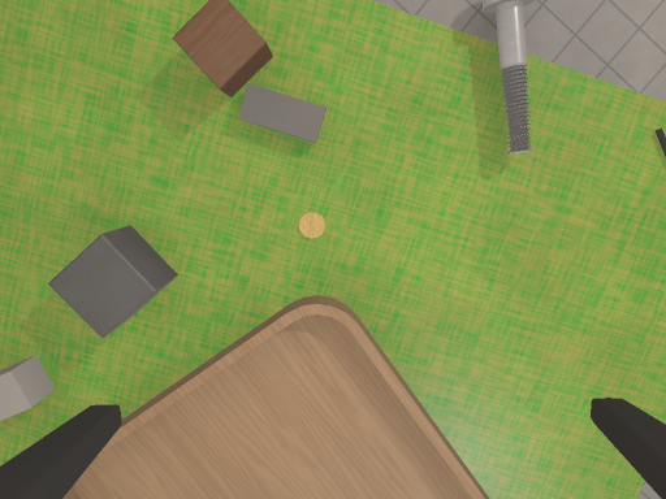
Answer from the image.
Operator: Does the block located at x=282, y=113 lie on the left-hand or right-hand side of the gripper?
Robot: left
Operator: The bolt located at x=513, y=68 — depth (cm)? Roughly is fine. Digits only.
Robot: 30
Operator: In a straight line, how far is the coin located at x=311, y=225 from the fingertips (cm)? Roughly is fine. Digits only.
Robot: 23
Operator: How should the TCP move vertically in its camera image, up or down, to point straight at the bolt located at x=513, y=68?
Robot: up
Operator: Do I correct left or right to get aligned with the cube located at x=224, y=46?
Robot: left
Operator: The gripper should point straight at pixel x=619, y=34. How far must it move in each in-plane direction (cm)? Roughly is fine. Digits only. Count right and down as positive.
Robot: (+17, -13)
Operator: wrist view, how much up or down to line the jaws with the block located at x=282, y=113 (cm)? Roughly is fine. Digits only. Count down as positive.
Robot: -8
